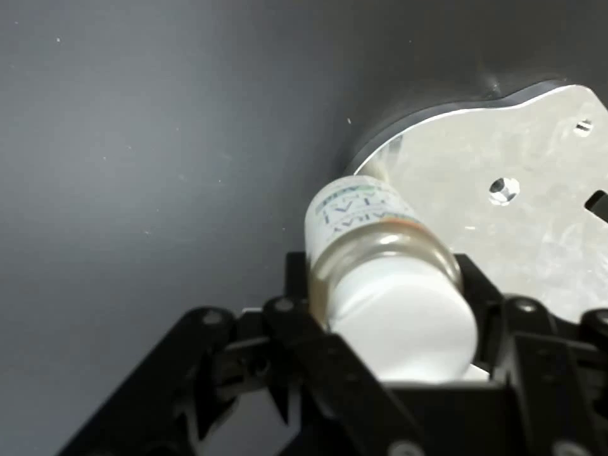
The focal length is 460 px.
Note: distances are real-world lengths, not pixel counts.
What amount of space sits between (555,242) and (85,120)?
0.257 metres

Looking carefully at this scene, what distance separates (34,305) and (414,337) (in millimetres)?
244

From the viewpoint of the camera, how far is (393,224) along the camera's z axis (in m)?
0.155

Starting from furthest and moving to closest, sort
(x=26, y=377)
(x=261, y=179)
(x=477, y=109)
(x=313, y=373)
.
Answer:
(x=26, y=377), (x=261, y=179), (x=477, y=109), (x=313, y=373)

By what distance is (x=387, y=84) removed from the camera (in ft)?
0.771

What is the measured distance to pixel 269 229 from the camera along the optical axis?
265 mm

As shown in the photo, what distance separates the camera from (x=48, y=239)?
26.3cm

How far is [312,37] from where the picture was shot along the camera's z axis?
225 millimetres

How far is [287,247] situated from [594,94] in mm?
171

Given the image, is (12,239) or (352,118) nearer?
(352,118)

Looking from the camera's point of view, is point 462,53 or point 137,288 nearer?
point 462,53

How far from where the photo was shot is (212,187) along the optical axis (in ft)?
0.833

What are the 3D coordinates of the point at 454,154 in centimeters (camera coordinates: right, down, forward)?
(7.4, -3.6, 23.1)

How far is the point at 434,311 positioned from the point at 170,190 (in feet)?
0.550

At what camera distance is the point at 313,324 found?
114mm

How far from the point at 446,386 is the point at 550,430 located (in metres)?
0.025

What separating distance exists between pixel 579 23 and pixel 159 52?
20.4 cm

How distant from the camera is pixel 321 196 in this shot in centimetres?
20.3

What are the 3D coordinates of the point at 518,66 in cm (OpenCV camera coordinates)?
(10.7, -8.0, 23.4)

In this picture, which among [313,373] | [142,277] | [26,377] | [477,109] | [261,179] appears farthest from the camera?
[26,377]

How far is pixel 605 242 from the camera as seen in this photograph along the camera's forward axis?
255 millimetres

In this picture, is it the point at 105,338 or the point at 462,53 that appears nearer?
the point at 462,53

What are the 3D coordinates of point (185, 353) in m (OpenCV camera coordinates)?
(-0.026, 0.028, 0.101)
